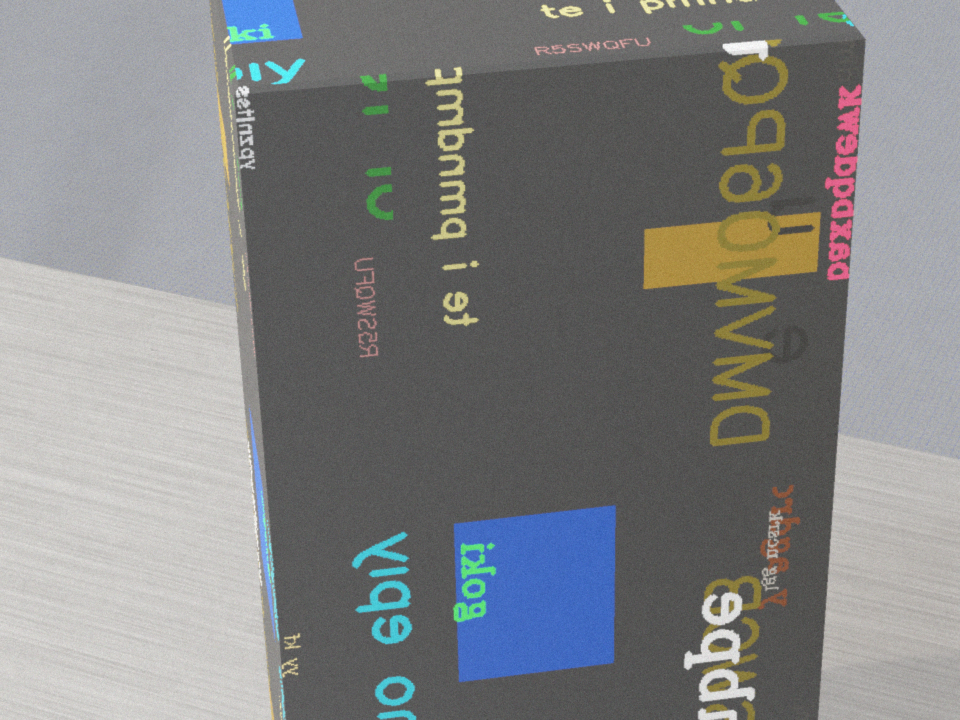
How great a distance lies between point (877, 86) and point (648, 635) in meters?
2.514

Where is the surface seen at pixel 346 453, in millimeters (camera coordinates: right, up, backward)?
(-21, -14, -354)

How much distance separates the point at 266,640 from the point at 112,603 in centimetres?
7.4

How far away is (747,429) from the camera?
14.36 inches

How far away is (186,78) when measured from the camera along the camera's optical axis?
9.479ft

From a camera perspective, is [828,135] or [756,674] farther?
[756,674]

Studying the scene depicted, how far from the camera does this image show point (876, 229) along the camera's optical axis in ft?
8.215

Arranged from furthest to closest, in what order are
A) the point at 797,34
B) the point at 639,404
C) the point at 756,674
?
the point at 756,674 > the point at 639,404 > the point at 797,34

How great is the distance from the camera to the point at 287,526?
1.179ft

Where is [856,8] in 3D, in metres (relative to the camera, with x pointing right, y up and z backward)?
(0.497, 0.464, -3.039)

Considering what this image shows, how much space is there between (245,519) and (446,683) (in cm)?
15.8

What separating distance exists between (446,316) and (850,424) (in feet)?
6.101

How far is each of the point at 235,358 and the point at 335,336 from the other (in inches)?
9.91

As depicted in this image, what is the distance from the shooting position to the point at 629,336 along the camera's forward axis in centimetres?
35.2

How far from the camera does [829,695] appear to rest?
18.55 inches

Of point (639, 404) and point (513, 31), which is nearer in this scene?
point (513, 31)

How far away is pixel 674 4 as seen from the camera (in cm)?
34.4

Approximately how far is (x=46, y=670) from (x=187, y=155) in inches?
88.59

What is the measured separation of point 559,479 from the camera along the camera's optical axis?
363mm

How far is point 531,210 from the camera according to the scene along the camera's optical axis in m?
0.338

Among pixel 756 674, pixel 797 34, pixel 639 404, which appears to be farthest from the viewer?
pixel 756 674

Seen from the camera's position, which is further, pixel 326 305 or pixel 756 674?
pixel 756 674

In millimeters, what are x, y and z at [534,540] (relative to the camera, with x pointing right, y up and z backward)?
(9, -29, -369)
